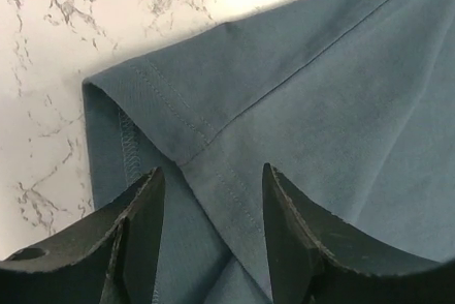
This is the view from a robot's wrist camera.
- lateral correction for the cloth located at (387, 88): right
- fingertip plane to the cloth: 5.2 cm
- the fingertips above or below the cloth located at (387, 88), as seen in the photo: below
